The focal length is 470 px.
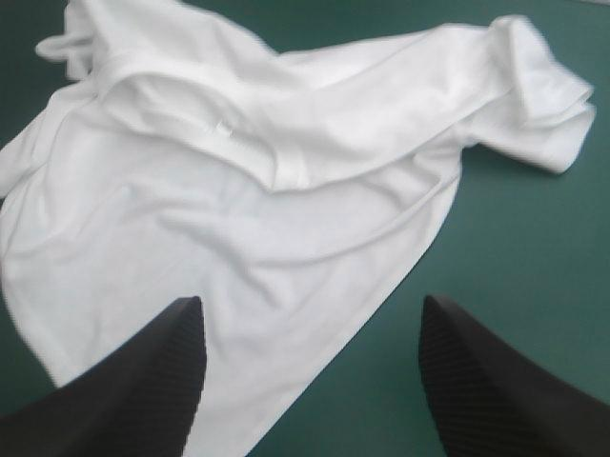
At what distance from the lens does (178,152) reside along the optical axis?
44.2 centimetres

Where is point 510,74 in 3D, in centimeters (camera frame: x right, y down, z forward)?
(17.0, -10.9, 39.1)

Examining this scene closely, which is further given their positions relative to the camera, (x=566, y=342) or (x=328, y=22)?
(x=328, y=22)

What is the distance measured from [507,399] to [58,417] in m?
0.068

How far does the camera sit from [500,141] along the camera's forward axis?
0.376m

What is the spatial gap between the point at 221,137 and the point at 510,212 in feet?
0.848

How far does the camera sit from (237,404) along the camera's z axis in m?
0.373

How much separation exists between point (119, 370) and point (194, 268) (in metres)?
0.337

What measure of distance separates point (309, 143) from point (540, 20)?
227 millimetres

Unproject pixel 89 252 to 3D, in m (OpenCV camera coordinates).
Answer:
(-0.195, 0.042, 0.431)

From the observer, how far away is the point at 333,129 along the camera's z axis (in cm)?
41.1

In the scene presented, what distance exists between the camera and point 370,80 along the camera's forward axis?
0.414m

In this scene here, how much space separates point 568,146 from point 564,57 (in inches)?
3.33

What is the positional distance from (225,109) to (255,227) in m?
0.119

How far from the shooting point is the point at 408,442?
1.121ft

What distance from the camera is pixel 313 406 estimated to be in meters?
0.365

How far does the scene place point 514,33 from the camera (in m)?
0.394

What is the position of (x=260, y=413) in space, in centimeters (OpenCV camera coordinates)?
(-3.3, 16.0, 36.7)

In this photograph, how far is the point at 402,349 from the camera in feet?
1.182
